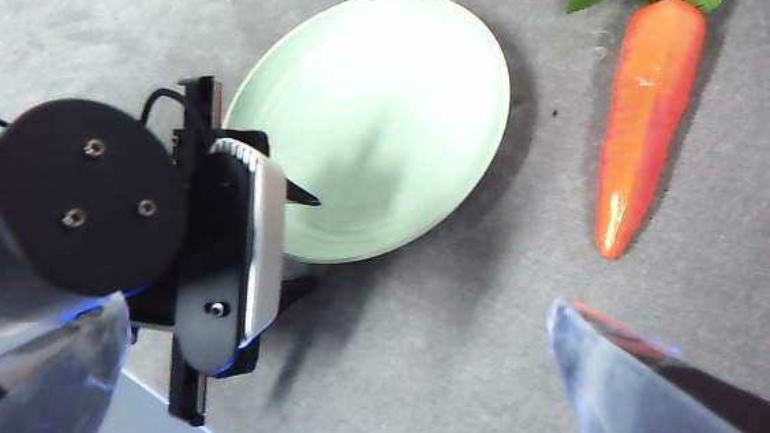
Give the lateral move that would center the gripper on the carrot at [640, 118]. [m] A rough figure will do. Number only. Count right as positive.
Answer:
+0.15
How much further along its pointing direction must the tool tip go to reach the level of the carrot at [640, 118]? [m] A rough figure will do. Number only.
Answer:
0.19
